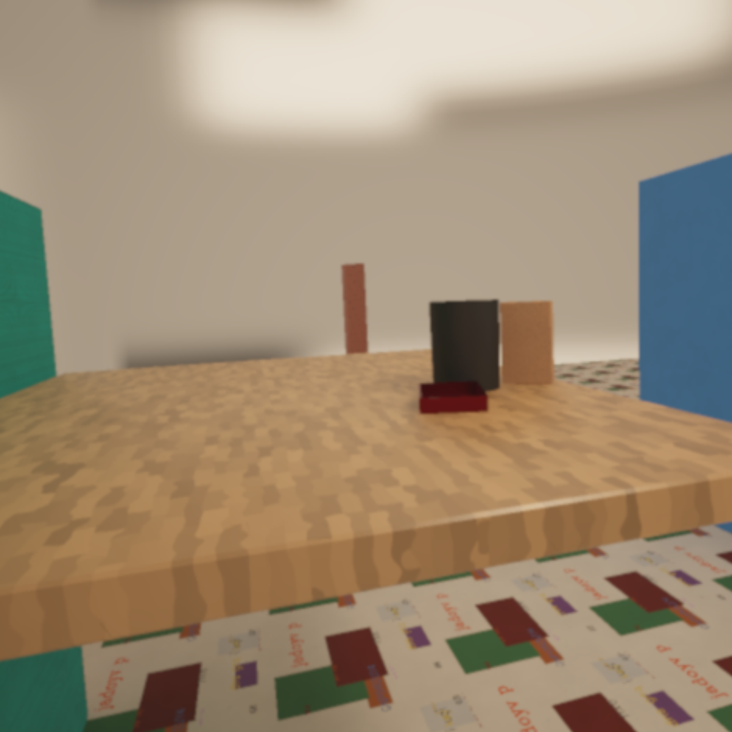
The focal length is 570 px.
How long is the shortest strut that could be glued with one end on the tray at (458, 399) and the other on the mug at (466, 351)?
1 cm
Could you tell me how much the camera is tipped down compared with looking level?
7 deg
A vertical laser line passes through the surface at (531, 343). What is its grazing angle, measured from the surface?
0 deg
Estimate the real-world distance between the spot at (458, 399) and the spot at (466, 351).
11 cm
